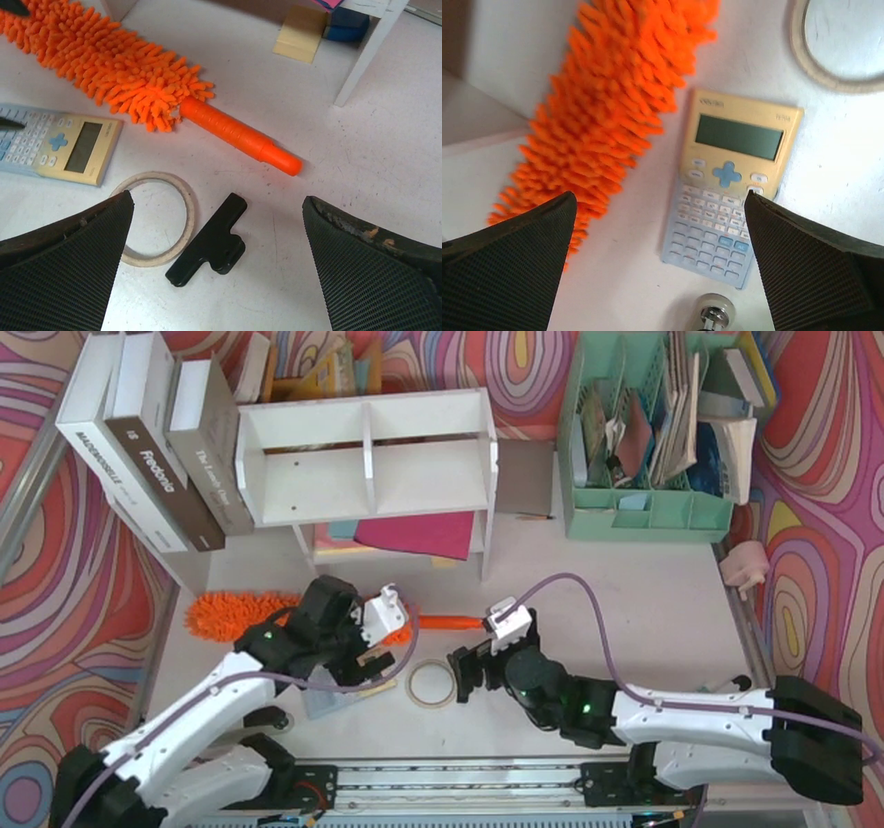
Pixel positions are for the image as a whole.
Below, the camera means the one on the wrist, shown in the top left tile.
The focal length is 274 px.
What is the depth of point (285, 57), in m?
0.339
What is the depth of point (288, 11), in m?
0.369
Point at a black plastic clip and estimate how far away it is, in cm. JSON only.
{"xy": [207, 241], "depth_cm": 25.2}
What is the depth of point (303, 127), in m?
0.300
